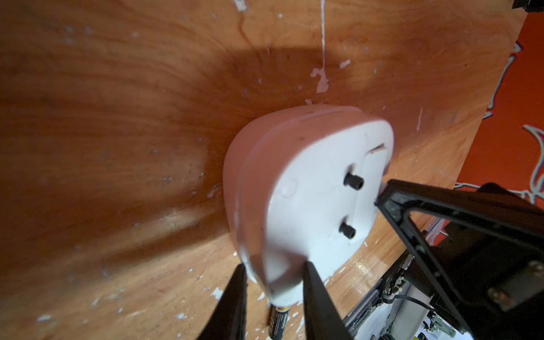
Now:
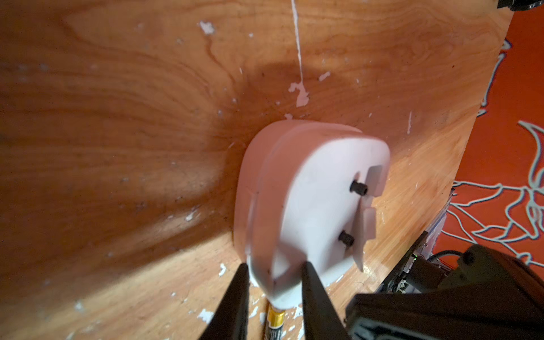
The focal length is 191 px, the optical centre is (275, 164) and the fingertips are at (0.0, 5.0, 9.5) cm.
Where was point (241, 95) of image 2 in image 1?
[267, 76]
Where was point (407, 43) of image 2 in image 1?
[424, 37]
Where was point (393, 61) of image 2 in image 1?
[410, 55]
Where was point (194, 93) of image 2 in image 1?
[224, 69]
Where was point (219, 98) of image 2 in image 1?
[246, 77]
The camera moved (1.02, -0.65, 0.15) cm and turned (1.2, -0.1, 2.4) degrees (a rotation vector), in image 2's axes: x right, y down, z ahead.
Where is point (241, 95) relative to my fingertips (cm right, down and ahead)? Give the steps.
Match in image 1: (267, 76)
Lens distortion: small
Corrected for the turn = (267, 76) rotated by (-1.2, 0.1, -2.4) degrees = (264, 81)
Disparity in x = 264 - 241 = 23 px
Pixels from centre = 264 - 275 = -11 px
Depth = (focal length * move right - pixels from centre * move ahead) / disparity = (191 * 1.02 - (-11) * 0.15) / 23 = (194.82 - (-1.65)) / 23 = 196.47 / 23 = 8.5 cm
Right of the camera: about -1.5 cm
Down from the camera: about -2.9 cm
From the fingertips = (right, down, depth) - fingertips = (-1.5, -2.9, 8.5) - (0.0, 5.0, 9.5) = (-1.5, -7.9, -1.0) cm
Would closing now pinch that exact spot? no
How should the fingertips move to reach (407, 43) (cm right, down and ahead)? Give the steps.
Match in image 1: (424, 37)
Lens distortion: small, but non-square pixels can throw off triangulation
Depth: about 15.9 cm
Right of the camera: about 11.0 cm
Down from the camera: about -9.5 cm
From the fingertips = (right, down, depth) - fingertips = (11.0, -9.5, 15.9) - (0.0, 5.0, 9.5) = (11.0, -14.5, 6.4) cm
Would closing now pinch that exact spot? no
